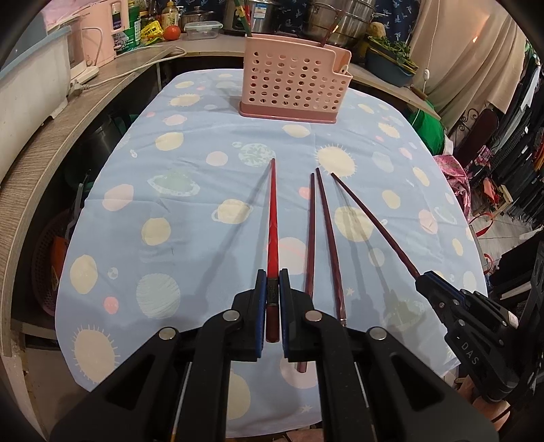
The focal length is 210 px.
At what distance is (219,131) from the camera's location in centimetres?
30.0

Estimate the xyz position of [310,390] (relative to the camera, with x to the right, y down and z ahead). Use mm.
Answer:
(36, 158, 145)

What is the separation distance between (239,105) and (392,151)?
30.7 centimetres

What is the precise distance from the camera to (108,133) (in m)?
0.40

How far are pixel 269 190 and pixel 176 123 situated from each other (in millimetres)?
207

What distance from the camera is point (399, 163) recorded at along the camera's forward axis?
1.098ft

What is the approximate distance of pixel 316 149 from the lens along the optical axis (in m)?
0.31

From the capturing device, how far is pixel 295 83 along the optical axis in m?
0.28

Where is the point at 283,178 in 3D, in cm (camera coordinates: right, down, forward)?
(1.4, -5.5, 26.7)

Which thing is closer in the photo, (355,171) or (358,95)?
(355,171)

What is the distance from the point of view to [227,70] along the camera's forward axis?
1.497ft

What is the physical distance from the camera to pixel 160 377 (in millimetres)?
40

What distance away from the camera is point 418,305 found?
0.20 metres

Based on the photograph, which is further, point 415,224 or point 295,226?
point 415,224

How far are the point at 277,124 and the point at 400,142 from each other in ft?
0.93

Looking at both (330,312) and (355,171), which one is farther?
(355,171)

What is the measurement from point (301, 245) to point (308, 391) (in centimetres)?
15.3

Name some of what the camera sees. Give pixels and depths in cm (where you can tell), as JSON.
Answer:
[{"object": "pink perforated holder", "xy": [289, 88], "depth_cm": 29.5}, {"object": "table", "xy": [190, 218], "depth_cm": 21.7}, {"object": "bright red chopstick", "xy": [272, 218]}]
